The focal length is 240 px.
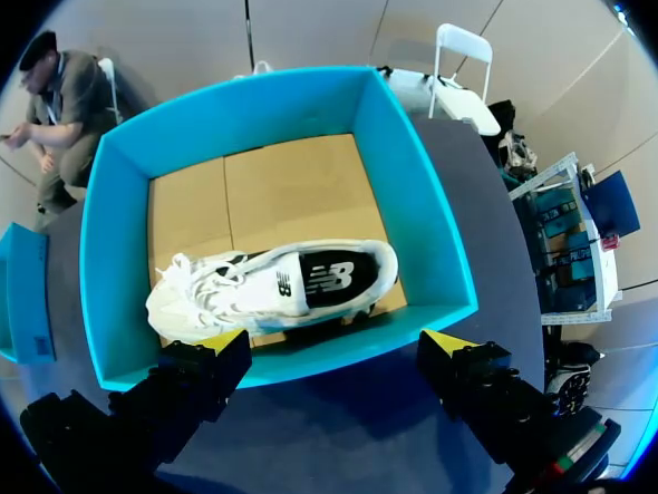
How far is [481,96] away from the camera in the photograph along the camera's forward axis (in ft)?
4.747

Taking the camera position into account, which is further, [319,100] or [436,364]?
[319,100]

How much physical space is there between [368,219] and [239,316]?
0.216 metres

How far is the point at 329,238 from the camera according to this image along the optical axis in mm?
314

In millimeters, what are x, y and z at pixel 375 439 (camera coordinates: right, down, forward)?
(66, 283, 253)

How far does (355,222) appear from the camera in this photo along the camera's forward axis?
0.323 meters

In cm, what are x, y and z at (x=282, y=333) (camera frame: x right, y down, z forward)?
(-5.8, 10.9, 27.7)

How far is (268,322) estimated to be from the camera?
0.609ft

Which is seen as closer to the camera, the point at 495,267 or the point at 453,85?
the point at 495,267

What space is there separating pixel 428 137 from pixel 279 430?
1.810 feet

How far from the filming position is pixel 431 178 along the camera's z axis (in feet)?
0.650

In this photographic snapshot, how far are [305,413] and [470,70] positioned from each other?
7.868ft

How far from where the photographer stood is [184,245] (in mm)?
287

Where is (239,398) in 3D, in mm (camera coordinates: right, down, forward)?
(-122, 204, 252)

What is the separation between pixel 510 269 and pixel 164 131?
23.56 inches

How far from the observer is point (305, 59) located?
1165 millimetres

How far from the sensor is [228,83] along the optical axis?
20.2cm

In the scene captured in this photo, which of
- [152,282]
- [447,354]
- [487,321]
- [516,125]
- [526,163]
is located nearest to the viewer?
[447,354]

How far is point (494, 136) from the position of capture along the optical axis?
1.133m

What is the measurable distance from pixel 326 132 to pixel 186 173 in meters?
0.231

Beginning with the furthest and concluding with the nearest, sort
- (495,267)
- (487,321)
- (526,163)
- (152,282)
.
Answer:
(526,163)
(495,267)
(487,321)
(152,282)

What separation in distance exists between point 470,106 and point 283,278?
4.471ft
